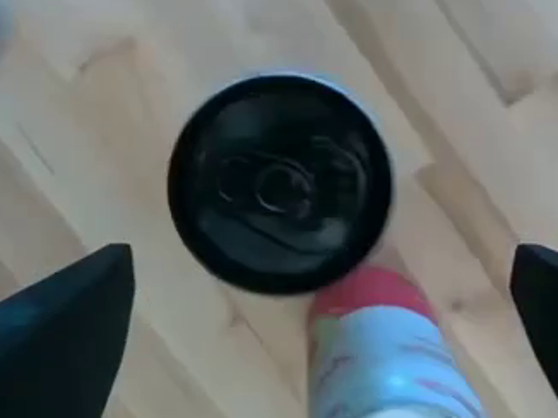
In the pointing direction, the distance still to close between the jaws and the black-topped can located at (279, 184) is 0.031 metres.
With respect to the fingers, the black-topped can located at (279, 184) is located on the left.
